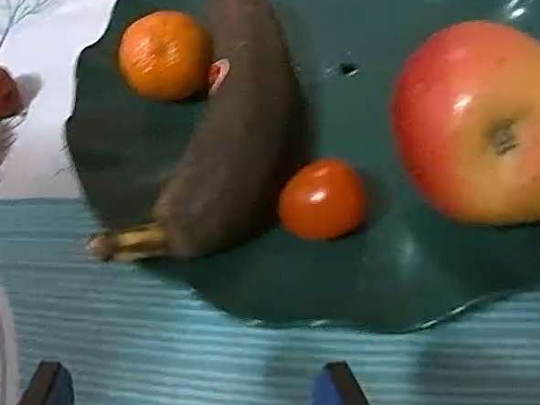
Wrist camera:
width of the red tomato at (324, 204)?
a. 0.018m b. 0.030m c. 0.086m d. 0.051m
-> b
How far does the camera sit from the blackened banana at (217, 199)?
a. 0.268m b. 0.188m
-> b
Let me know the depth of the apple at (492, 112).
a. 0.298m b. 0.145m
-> b
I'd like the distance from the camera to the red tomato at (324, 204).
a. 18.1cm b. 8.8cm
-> a
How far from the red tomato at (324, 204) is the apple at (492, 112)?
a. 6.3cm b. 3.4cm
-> a
